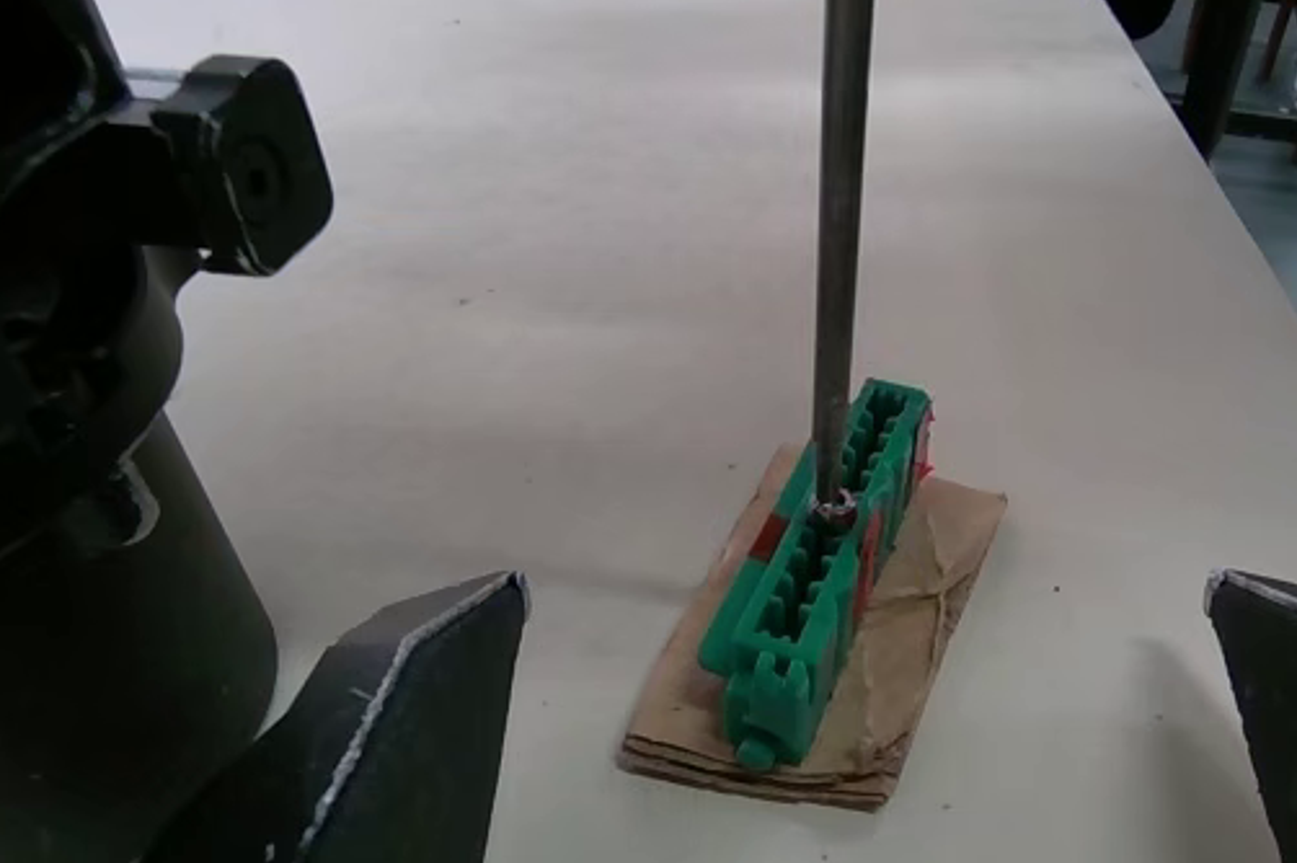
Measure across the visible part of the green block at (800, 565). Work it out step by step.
Real size ≈ 1.2 cm
Edges: (757, 547), (866, 593)
Size in pixels = √((866 - 757)² + (593 - 547)²) = 118 px
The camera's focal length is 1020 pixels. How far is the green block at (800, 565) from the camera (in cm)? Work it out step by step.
Distance = focal length × real size / size in pixels = 1020 × 1.2 / 118 = 10.4 cm
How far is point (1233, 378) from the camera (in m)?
0.143
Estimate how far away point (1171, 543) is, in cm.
11.9
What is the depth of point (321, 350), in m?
0.145
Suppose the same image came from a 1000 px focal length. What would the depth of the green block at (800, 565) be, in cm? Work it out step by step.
Distance = focal length × real size / size in pixels = 1000 × 1.2 / 118 = 10.2 cm
